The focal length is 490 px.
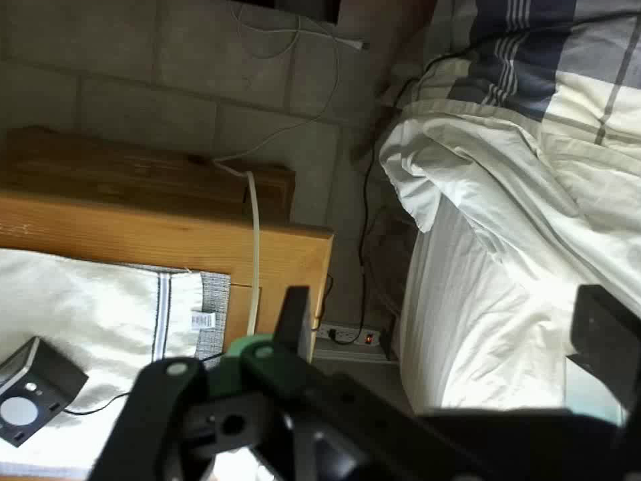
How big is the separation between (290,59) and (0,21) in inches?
26.63

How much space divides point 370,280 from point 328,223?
0.223m

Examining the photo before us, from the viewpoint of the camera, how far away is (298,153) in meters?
1.362

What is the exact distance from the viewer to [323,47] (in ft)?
4.204

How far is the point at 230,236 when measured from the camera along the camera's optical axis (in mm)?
637

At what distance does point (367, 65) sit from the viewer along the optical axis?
4.280ft

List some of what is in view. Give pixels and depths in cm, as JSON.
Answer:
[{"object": "bed", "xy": [489, 300], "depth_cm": 75.9}, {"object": "clock", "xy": [28, 395], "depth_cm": 59.5}, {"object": "towel", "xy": [89, 320], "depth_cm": 64.1}]

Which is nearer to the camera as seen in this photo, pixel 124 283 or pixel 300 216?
pixel 124 283

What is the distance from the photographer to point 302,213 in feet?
4.638

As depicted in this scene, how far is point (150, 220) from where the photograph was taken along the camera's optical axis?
619 mm

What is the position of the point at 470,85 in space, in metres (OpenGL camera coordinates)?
(0.233, 0.242, -0.750)

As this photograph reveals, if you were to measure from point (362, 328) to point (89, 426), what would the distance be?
3.118ft

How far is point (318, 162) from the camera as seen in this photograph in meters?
1.375

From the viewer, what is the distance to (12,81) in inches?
49.09

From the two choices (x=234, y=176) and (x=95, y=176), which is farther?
(x=234, y=176)

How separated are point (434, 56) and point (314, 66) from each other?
1.519 ft

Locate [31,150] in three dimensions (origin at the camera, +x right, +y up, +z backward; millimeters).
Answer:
(-684, 213, -1214)

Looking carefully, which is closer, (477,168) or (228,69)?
(477,168)
